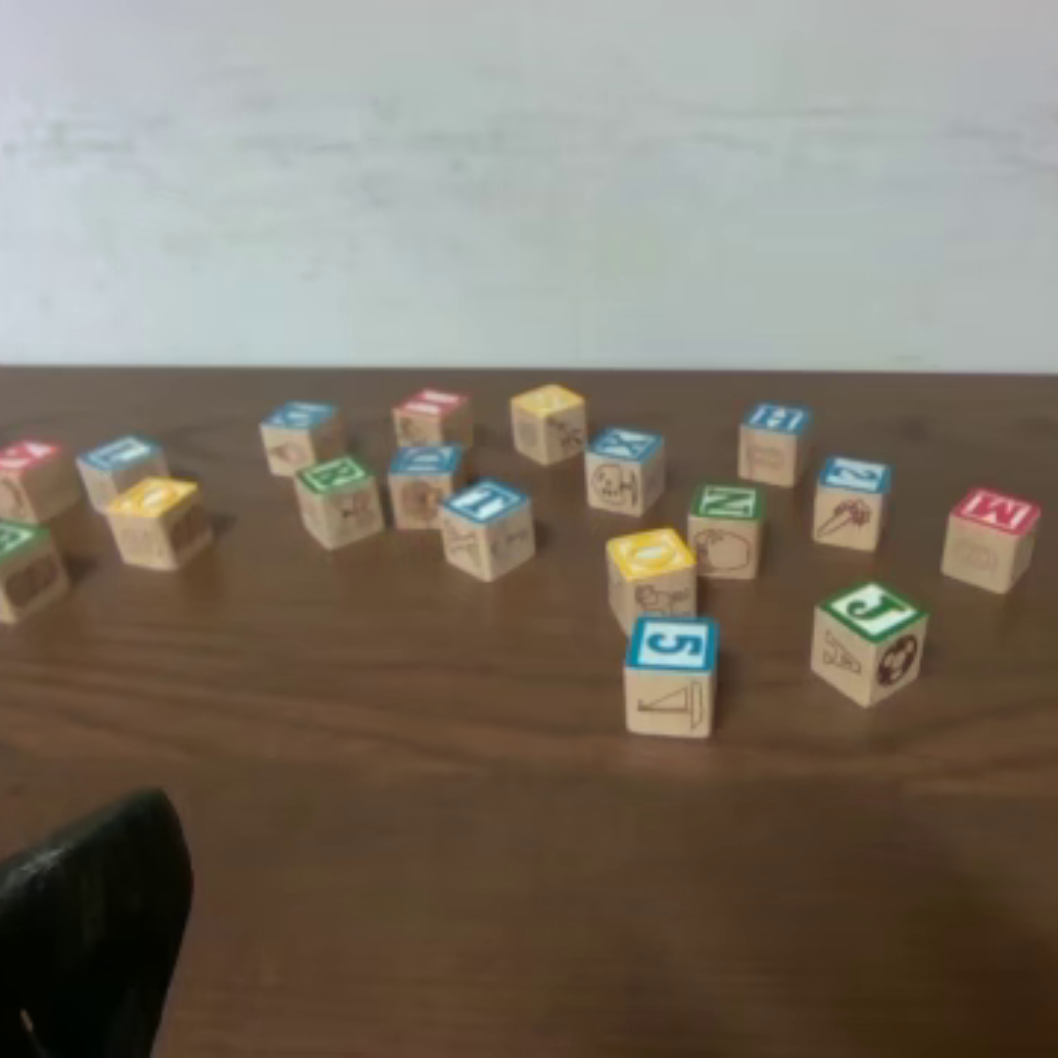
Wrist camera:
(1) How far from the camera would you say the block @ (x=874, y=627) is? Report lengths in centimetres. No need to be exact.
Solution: The block @ (x=874, y=627) sits about 34 centimetres away.
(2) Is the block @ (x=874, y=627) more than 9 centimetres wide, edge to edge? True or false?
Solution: false
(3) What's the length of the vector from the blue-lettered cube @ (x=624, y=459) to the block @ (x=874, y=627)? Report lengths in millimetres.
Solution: Approximately 161 millimetres.
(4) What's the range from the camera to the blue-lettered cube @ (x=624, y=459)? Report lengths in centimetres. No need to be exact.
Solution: The depth is 45 centimetres.
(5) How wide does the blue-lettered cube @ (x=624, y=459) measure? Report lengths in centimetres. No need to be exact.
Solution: About 4 centimetres.
